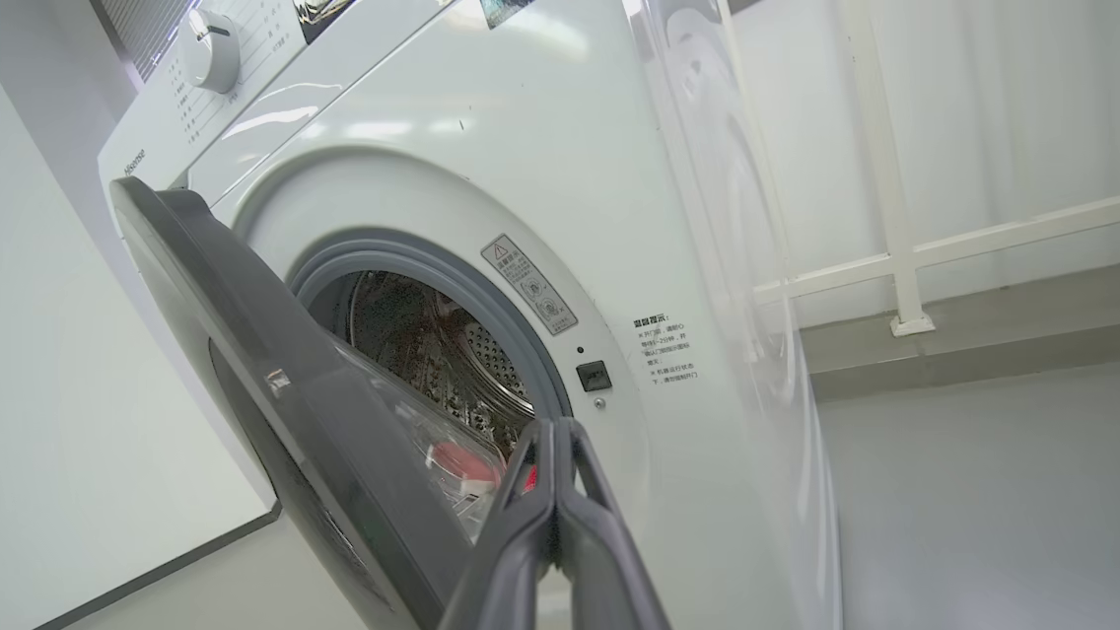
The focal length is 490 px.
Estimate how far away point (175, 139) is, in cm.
36.9
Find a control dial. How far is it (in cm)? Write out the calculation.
Pixel: (211, 49)
Edge pixels: (181, 50), (240, 50)
Size in pixels = 240 - 181 = 59 px
Real size ~ 3.6 cm
Depth = focal length * real size / size in pixels = 490 * 3.6 / 59 = 29.9 cm
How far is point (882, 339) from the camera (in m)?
1.007
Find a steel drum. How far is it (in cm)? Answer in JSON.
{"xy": [438, 346], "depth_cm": 75.3}
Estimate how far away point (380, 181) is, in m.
0.363
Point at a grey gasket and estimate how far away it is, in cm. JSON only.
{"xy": [419, 259], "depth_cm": 38.3}
